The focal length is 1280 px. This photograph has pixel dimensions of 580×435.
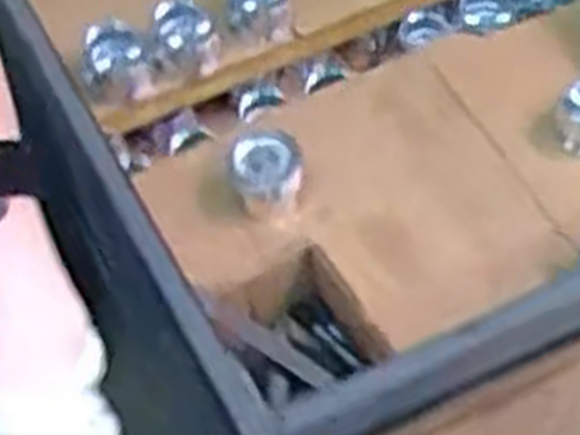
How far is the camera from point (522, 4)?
4.871 feet

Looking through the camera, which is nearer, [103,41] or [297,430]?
[297,430]

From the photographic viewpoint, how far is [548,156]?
4.272 feet

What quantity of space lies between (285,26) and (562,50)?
296 mm

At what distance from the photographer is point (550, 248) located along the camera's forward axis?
48.32 inches

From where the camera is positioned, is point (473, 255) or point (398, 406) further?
point (473, 255)

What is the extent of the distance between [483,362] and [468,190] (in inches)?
17.19

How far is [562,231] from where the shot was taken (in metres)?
1.24

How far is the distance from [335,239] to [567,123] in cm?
26.7

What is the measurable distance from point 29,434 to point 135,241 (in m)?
0.42

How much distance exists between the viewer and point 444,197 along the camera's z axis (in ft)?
4.27

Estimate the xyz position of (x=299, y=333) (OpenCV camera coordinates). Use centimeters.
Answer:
(0.9, 10.6, 116.0)

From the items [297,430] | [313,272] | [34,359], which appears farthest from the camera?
[313,272]

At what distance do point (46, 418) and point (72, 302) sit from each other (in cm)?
4.3

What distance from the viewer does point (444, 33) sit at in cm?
144.0

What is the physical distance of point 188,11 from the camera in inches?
54.30

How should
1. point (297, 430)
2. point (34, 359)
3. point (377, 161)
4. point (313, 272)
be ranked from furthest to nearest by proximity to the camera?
point (377, 161) > point (313, 272) > point (297, 430) > point (34, 359)

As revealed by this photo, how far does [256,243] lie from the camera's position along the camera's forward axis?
126.4 centimetres

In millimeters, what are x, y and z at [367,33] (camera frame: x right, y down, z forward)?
(86, -202, 1424)

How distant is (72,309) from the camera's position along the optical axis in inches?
18.59

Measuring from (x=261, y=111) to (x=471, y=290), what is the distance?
1.085 ft

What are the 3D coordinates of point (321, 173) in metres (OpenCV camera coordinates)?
(0.033, -0.045, 1.328)
